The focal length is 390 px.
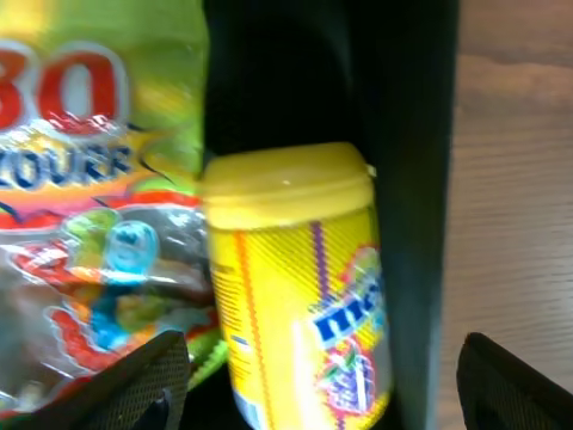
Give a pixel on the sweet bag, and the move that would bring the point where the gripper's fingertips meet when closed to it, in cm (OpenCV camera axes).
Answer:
[68, 240], offset (-8.1, -2.5, 4.2)

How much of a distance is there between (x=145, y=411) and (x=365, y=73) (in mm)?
125

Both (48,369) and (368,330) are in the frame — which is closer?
(368,330)

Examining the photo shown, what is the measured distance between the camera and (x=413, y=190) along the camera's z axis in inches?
4.17

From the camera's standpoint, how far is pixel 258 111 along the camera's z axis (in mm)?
152

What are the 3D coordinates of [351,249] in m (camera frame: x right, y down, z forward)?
(0.020, 0.010, 0.116)

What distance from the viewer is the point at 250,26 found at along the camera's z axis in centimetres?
14.1

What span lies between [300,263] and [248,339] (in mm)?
31

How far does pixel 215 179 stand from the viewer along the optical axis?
0.120m

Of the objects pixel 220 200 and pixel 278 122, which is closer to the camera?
pixel 220 200

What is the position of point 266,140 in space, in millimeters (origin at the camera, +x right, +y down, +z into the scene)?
(-8, -30, 156)

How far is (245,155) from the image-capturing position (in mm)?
119

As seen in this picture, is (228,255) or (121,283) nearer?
(228,255)

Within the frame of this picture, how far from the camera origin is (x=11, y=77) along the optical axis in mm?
98

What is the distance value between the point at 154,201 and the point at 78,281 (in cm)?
4.3

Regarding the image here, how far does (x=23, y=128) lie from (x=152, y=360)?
0.067 meters

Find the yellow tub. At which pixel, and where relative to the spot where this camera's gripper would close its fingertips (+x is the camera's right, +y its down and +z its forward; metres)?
(295, 300), offset (-0.005, -0.009, 0.020)

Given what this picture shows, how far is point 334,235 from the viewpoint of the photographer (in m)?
0.113

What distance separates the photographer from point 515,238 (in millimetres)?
188
